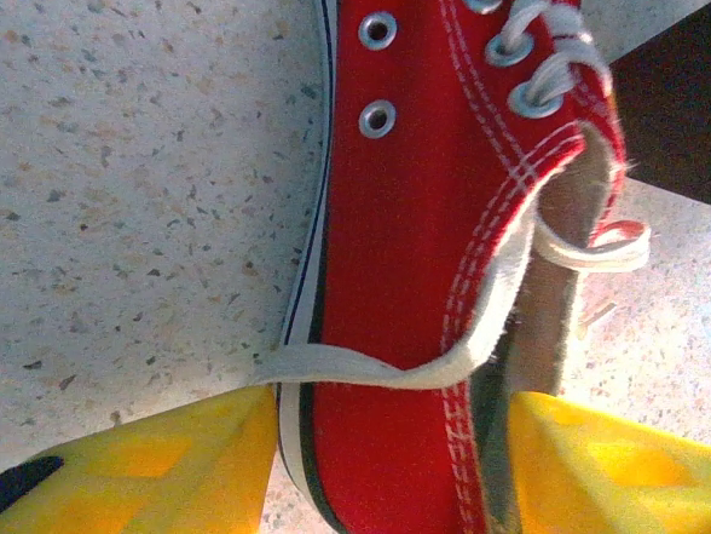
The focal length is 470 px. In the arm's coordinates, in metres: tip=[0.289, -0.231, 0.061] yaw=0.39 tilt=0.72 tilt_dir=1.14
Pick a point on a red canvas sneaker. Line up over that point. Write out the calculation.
Red canvas sneaker: at (474, 165)
Spot straight below the gripper: (390, 415)
Gap right in the picture ≈ 0.014 m
Gap up in the picture ≈ 0.049 m
Picture right, in the arm's axes = (cos(yaw), sin(yaw)) = (cos(0.39), sin(0.39)) = (0.925, 0.380)
Picture up, in the arm's axes = (-sin(yaw), cos(yaw)) = (-0.380, 0.925)
Move = gap right * picture right + gap up * picture up = 0.014 * (0.925, 0.380) + 0.049 * (-0.380, 0.925) = (-0.006, 0.051) m
Goal = tip + move = (0.289, -0.231) + (-0.006, 0.051) = (0.283, -0.180) m
Distance to move = sqrt((-0.006)^2 + 0.051^2) = 0.051 m
Lined up to begin with (within 0.02 m)? 0.051 >= 0.02, so no
